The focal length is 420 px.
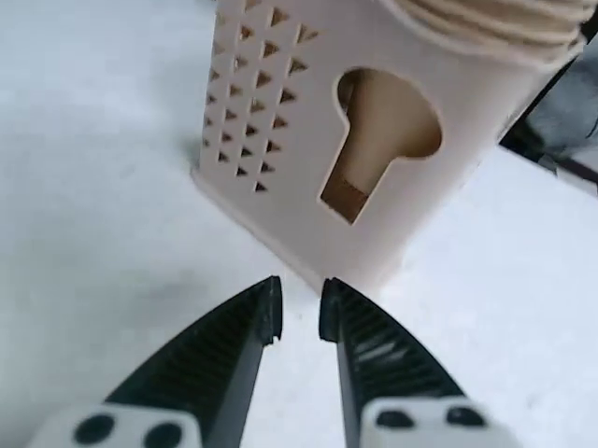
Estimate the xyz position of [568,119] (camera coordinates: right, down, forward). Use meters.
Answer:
(0.315, -0.113, 0.490)

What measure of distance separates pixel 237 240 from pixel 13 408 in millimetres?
126

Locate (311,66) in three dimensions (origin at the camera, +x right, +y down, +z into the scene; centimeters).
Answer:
(0.7, -5.9, 16.6)

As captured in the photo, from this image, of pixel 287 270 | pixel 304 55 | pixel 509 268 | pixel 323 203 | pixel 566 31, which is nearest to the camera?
pixel 566 31

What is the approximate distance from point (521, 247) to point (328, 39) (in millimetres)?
237

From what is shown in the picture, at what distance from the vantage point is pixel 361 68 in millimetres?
159

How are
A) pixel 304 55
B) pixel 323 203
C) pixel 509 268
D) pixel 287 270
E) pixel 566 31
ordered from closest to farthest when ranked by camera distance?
pixel 566 31 → pixel 304 55 → pixel 323 203 → pixel 287 270 → pixel 509 268

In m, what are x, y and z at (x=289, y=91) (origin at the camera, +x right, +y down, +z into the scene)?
(-0.002, -0.053, 0.180)

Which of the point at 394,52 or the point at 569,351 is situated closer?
the point at 394,52

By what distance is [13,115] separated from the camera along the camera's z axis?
25.5 centimetres

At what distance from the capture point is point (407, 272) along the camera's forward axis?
264 millimetres

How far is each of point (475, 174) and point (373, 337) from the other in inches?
11.63

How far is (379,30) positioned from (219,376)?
4.59 inches

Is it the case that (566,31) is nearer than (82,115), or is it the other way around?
(566,31)

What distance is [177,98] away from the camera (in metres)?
0.309

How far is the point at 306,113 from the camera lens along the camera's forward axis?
179mm

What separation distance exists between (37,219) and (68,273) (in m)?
0.036

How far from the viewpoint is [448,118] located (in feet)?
0.458

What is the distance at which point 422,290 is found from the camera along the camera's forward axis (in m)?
0.258

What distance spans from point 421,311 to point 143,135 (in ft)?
0.670

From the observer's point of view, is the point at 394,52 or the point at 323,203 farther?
the point at 323,203

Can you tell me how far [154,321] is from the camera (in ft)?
0.659

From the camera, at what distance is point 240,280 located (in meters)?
0.228
